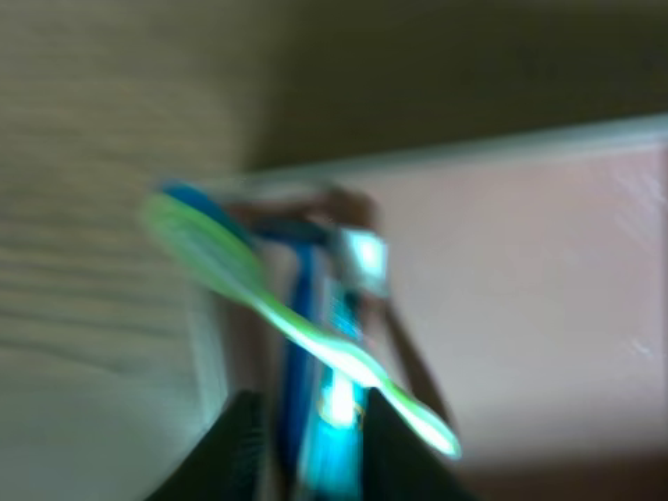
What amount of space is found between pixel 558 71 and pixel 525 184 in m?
0.050

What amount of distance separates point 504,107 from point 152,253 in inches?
6.67

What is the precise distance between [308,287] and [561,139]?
12.8cm

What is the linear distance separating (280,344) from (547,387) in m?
0.127

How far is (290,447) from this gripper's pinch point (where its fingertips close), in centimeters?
12.6

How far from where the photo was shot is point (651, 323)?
8.57 inches

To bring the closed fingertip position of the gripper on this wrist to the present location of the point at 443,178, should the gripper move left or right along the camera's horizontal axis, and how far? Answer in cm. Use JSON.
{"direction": "right", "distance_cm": 5.6}

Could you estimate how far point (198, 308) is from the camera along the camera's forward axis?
0.675 ft

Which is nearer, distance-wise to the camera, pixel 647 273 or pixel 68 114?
pixel 68 114

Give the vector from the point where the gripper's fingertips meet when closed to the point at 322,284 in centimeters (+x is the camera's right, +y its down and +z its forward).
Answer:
(0.3, -1.9, 10.3)

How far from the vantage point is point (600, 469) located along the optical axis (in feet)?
0.742

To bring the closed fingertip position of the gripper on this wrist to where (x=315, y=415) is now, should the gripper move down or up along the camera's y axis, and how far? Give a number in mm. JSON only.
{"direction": "down", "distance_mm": 40}

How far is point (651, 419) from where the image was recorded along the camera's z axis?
0.224 metres

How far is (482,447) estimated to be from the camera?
0.728ft

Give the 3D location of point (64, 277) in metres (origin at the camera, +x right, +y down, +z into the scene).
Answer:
(-0.125, 0.013, 0.200)

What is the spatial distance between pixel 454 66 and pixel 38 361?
23.4 centimetres

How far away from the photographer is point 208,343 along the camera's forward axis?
0.683ft

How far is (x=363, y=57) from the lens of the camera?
0.196 meters

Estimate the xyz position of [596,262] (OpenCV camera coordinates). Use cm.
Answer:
(11.8, 0.5, 21.2)

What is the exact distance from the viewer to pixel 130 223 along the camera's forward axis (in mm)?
199

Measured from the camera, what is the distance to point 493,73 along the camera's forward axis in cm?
20.0

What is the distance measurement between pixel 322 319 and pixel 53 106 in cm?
15.2

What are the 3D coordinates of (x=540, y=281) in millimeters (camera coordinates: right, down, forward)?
(93, 14, 212)

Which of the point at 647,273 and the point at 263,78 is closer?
the point at 263,78
